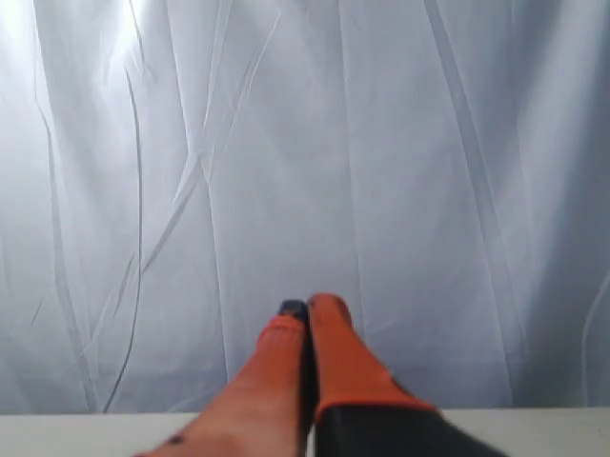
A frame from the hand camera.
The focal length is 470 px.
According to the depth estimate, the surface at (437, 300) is 78cm from the camera.
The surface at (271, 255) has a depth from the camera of 80cm.
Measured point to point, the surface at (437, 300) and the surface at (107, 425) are 55cm apart.
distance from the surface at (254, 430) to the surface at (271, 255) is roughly 74cm
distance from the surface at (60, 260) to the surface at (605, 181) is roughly 92cm
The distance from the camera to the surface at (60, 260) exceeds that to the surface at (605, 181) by 14cm.
